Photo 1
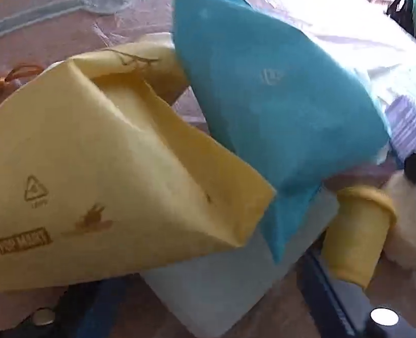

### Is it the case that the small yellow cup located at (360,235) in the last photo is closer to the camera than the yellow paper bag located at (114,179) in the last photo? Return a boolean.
False

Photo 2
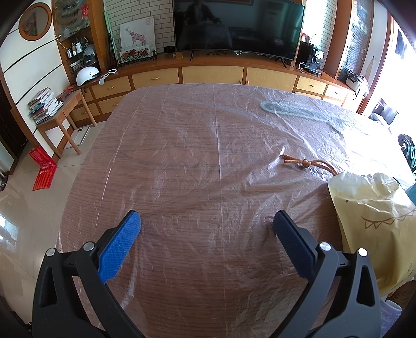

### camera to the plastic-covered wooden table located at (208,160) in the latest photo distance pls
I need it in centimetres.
Roughly 13.4 centimetres.

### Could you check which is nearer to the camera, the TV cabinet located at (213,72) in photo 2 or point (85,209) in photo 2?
Point (85,209) in photo 2 sits closer.

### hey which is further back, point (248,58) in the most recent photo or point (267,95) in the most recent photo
The more distant is point (248,58) in the most recent photo.

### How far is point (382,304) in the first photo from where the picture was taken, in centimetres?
Its depth is about 12.2 centimetres.

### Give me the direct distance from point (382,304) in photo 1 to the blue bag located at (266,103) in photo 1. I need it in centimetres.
Roughly 11.0 centimetres.

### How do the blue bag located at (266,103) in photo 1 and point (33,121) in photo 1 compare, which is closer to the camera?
Looks like point (33,121) in photo 1.

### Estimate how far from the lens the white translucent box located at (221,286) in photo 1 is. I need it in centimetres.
It's roughly 9.6 centimetres from the lens.

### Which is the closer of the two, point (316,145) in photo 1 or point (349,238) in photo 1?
Point (316,145) in photo 1 is closer to the camera.

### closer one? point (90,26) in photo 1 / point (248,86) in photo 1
Point (248,86) in photo 1.

